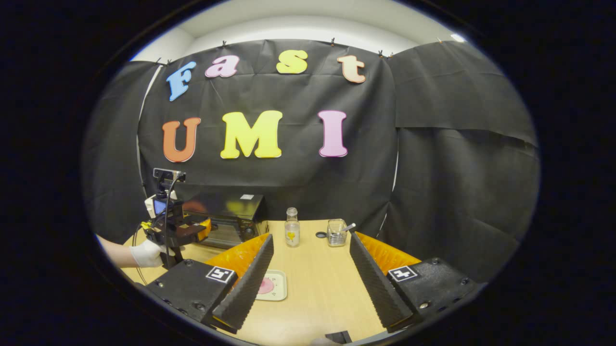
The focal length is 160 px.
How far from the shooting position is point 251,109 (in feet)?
2.538

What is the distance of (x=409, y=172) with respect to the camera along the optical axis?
2.722 feet

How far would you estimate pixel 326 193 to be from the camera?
922 mm

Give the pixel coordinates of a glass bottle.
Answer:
(291, 232)

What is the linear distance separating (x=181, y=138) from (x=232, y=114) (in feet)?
1.260

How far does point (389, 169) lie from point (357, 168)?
244mm

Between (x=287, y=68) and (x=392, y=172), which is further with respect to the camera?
(x=392, y=172)

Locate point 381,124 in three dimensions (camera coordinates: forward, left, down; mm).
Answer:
(882, -478, -392)

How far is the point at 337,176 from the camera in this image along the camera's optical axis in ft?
2.987

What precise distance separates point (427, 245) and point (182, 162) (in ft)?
5.216

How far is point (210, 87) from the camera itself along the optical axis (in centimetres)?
64.0

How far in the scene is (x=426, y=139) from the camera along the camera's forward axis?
68.3cm

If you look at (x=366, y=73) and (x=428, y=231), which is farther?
(x=366, y=73)

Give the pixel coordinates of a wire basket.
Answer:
(337,232)

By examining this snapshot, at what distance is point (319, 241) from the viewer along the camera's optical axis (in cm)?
63.0

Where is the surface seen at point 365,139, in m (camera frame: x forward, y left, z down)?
(0.889, -0.347, -0.264)

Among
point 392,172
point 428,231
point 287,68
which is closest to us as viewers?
point 428,231

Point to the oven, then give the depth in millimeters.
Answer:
[234,216], 459 millimeters

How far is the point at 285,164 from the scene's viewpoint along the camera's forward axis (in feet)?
2.825

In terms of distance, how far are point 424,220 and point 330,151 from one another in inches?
29.09
